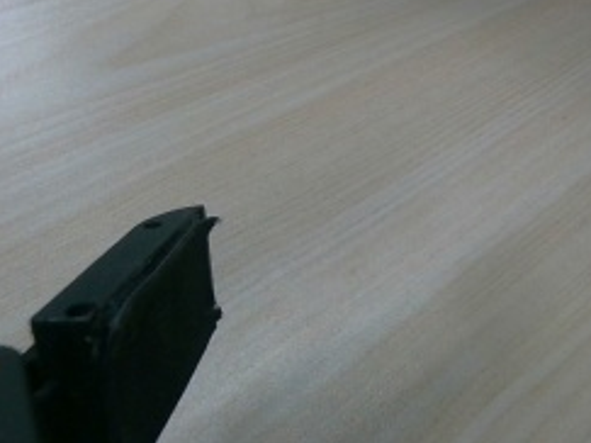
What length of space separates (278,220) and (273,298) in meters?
0.02

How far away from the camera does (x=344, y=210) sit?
5.99 inches

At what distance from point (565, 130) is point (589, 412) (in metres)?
0.10

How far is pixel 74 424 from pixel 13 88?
0.467 ft

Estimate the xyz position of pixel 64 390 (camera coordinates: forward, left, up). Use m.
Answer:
(0.068, 0.027, -0.020)

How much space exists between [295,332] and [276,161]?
0.182 ft

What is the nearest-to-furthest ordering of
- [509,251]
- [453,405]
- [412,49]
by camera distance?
[453,405], [509,251], [412,49]

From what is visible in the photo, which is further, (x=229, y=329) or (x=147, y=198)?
(x=147, y=198)

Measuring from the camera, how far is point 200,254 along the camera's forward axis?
3.59 inches

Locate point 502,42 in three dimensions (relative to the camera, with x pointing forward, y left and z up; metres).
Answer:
(0.202, -0.084, 0.073)

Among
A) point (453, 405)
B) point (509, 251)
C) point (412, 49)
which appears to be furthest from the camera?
point (412, 49)

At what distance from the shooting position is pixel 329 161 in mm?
163

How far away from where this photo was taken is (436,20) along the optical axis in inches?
8.27

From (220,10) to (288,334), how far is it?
13.7cm

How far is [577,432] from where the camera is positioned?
0.377 feet

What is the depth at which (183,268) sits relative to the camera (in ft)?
0.28

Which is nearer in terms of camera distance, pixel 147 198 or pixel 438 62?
pixel 147 198

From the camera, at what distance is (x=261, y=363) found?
126 mm

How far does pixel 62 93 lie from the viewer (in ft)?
0.58

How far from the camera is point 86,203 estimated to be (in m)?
0.15

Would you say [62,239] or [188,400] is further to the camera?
[62,239]

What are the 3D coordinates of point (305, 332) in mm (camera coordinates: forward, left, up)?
(130, -3, -27)
